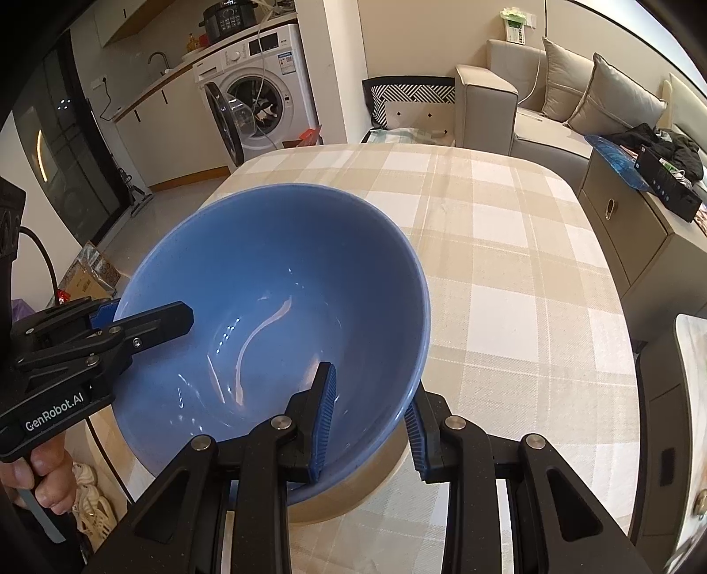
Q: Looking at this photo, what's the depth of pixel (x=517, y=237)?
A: 29.8 cm.
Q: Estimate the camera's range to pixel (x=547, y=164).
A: 73.0 cm.
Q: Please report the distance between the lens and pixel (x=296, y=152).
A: 51.2 cm.
